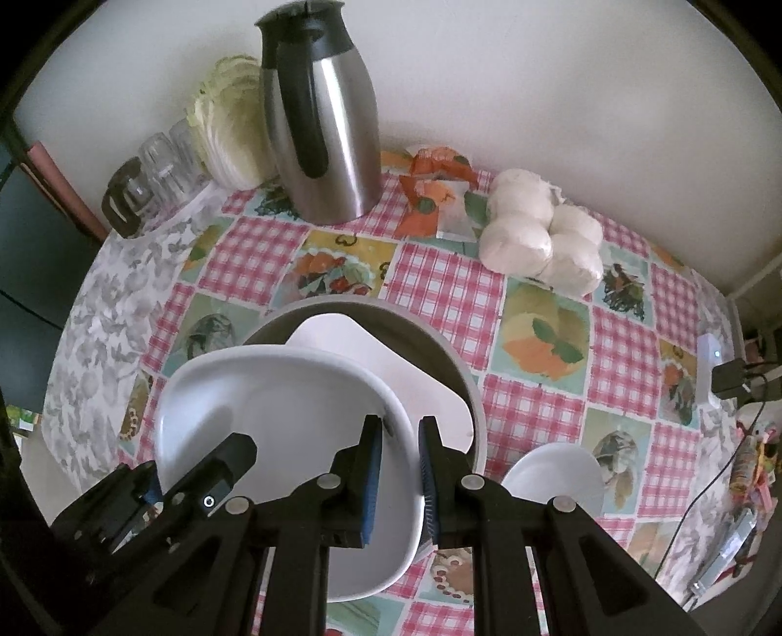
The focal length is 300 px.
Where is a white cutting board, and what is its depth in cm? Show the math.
Location: (422, 396)
Edge pixels: (304, 321), (472, 439)
Size in the image = sqrt((472 - 304)^2 + (439 - 321)^2) = 205 px
Real size: about 16.5 cm
Depth = focal length * real size / size in the image = 300 * 16.5 / 205 = 24.1 cm
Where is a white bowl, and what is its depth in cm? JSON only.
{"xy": [302, 402], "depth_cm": 14.2}
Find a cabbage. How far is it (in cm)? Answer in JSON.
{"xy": [226, 120], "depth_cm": 23.4}
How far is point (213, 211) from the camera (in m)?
0.374
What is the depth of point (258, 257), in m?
0.337
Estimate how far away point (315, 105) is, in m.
0.168
